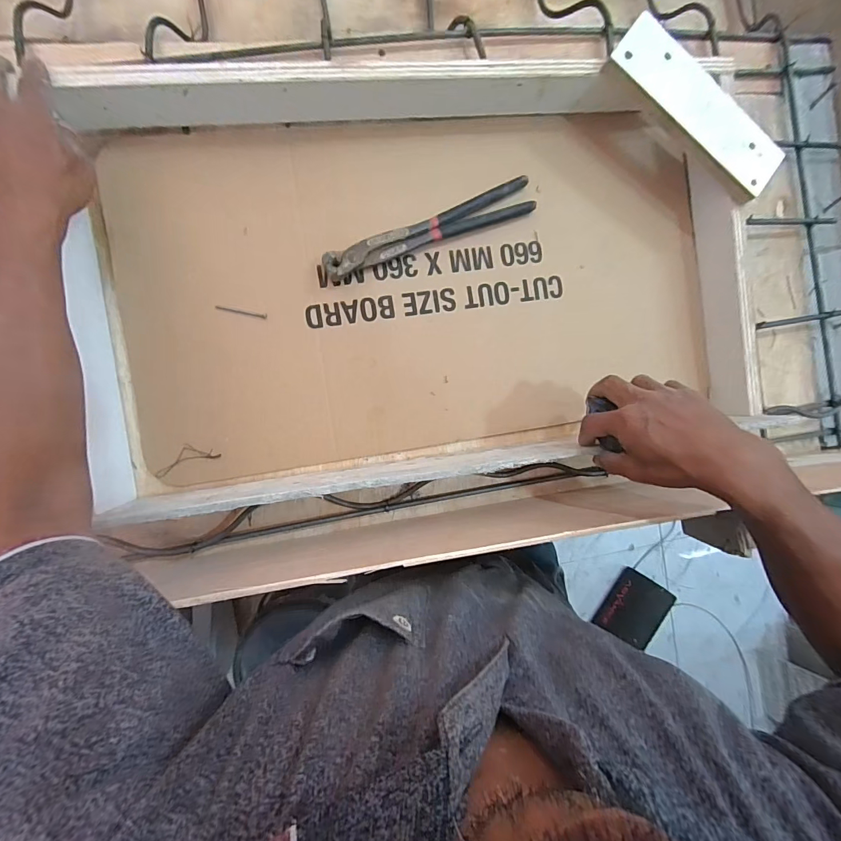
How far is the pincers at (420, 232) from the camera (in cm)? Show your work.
Opposite edges: (321, 269), (526, 187)
Actual size: about 24.5 cm
Size in pixels = sqrt((526 - 321)^2 + (269 - 187)^2) = 221 px
Focal length: about 400 px
Distance from the camera = focal length * actual size / size in pixels = 400 * 24.5 / 221 = 44.3 cm
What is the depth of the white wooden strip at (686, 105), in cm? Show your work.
Opposite edges: (623, 37), (769, 183)
Actual size: about 21.6 cm
Size in pixels = sqrt((769 - 623)^2 + (183 - 37)^2) = 206 px
Distance from the camera = focal length * actual size / size in pixels = 400 * 21.6 / 206 = 41.9 cm
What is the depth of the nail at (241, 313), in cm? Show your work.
Opposite edges: (214, 307), (267, 317)
Actual size: about 5.8 cm
Size in pixels = sqrt((267 - 214)^2 + (317 - 307)^2) = 54 px
Distance from the camera = focal length * actual size / size in pixels = 400 * 5.8 / 54 = 43.0 cm
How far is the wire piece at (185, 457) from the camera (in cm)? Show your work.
Opposite edges: (154, 476), (220, 453)
Actual size: about 7.3 cm
Size in pixels = sqrt((220 - 154)^2 + (476 - 453)^2) = 70 px
Distance from the camera = focal length * actual size / size in pixels = 400 * 7.3 / 70 = 41.7 cm
